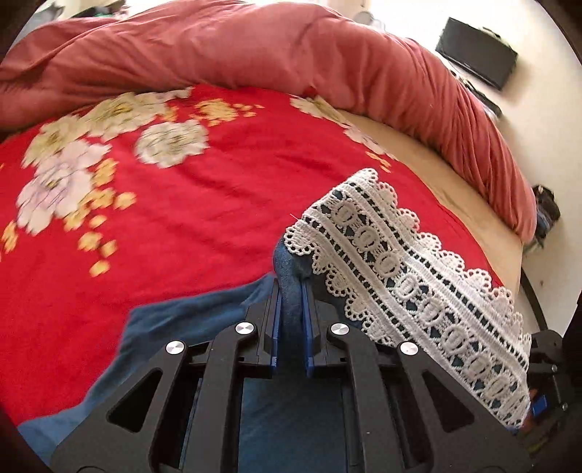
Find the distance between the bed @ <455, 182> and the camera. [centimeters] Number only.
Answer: 47.8
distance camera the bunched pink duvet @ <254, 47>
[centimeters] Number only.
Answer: 35.3
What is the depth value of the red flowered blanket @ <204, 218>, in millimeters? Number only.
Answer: 198
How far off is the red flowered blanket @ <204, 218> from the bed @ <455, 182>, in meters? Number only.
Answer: 0.611
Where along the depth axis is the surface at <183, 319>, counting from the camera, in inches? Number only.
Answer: 4.3
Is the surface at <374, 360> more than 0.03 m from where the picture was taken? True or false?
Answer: true
